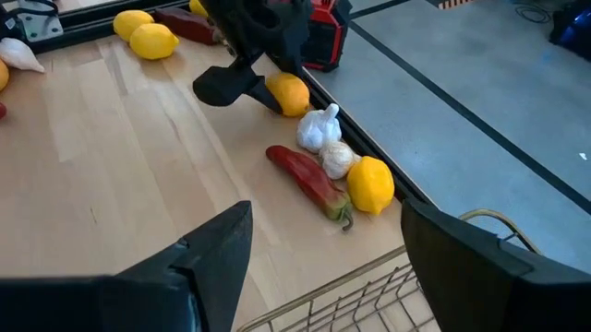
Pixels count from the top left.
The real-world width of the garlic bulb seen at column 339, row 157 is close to 4.3 centimetres.
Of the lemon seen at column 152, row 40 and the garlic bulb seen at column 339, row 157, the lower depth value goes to the garlic bulb.
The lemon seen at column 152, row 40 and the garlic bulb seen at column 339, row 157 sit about 35.1 centimetres from each other.
